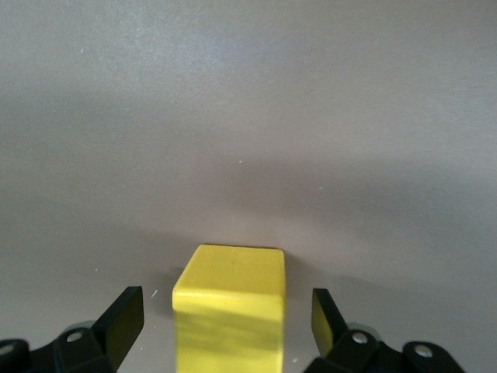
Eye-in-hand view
end effector tip to the yellow block at 229,307 distance	4 cm
